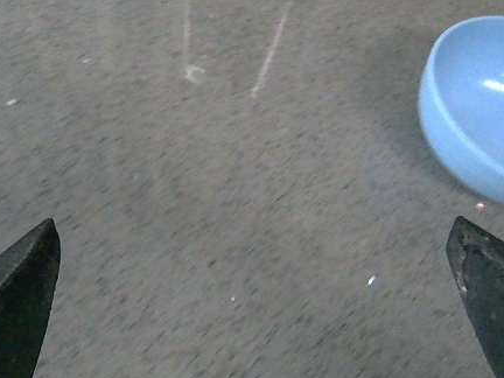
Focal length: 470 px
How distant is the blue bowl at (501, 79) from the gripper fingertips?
31.0 cm.
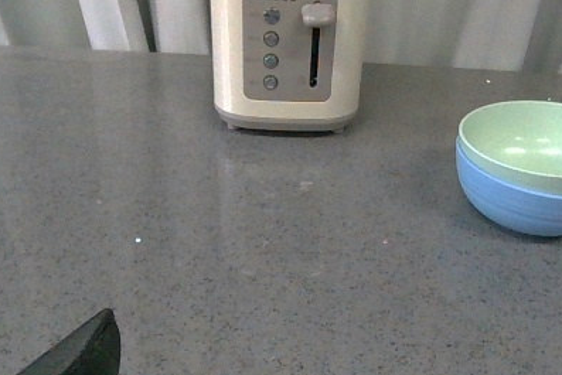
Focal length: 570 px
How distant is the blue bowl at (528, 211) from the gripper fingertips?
35.3 cm.
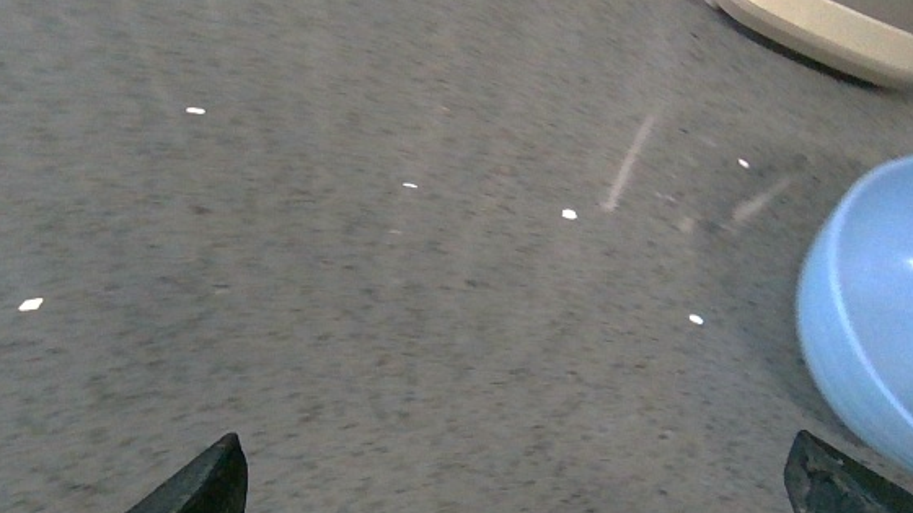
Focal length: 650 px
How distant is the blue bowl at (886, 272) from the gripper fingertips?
27.4 cm.
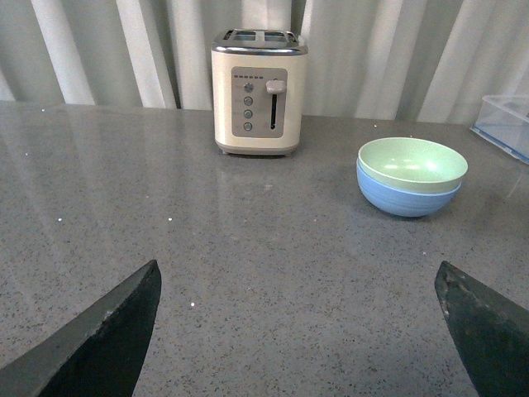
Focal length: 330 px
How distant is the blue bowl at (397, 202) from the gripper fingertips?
35.2 cm.
